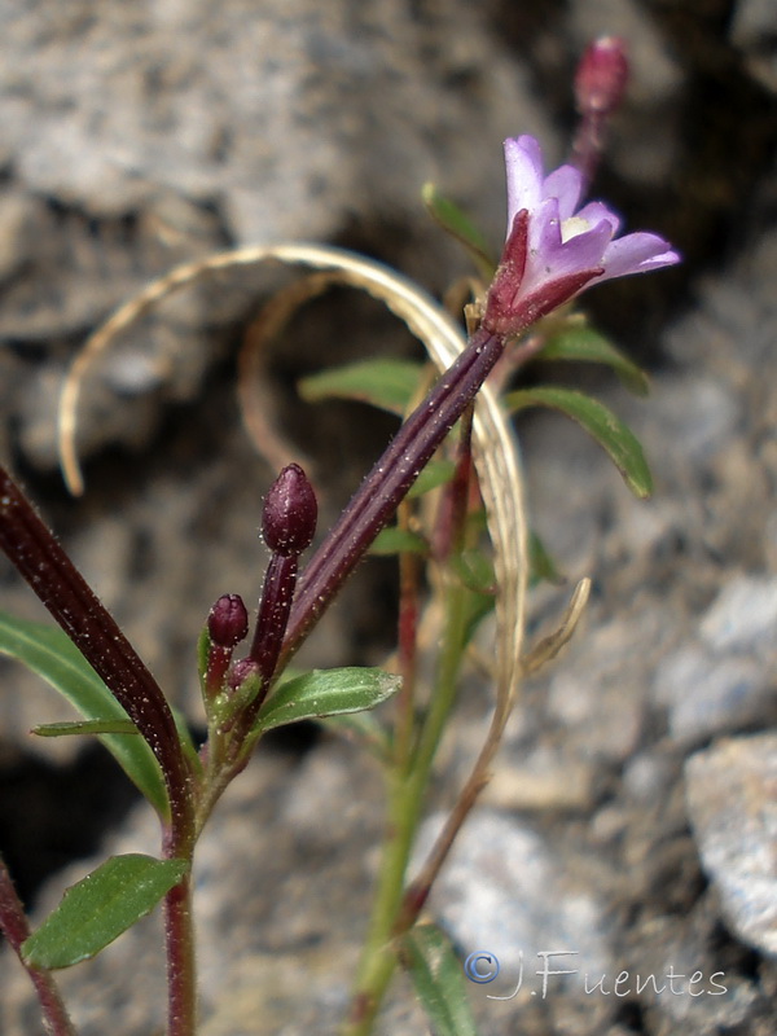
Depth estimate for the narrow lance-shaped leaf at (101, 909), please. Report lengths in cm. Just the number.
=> 6.7
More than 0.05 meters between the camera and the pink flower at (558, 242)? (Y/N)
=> Y.
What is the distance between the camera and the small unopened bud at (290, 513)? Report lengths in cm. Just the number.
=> 6.8
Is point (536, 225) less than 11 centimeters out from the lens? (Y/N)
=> Y.
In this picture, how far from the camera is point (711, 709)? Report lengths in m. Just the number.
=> 0.102
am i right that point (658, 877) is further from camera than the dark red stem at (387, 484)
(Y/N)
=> Y.
